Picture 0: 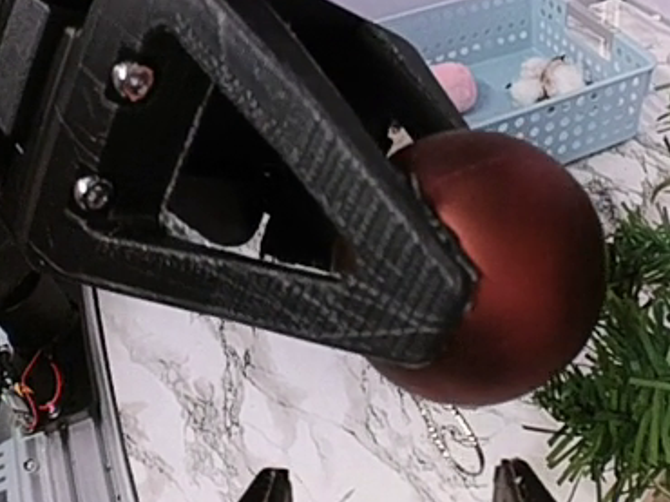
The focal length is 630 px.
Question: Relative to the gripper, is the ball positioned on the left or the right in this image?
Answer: Right

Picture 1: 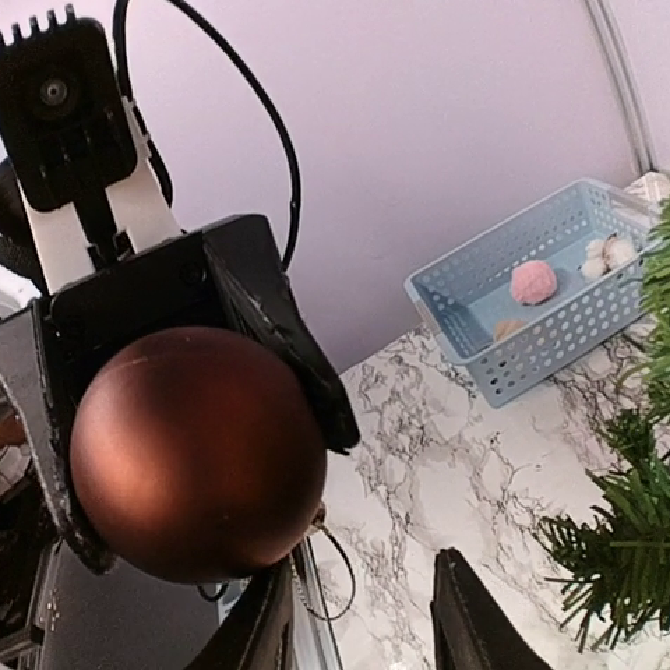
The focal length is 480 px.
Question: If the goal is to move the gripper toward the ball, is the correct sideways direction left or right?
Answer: Left

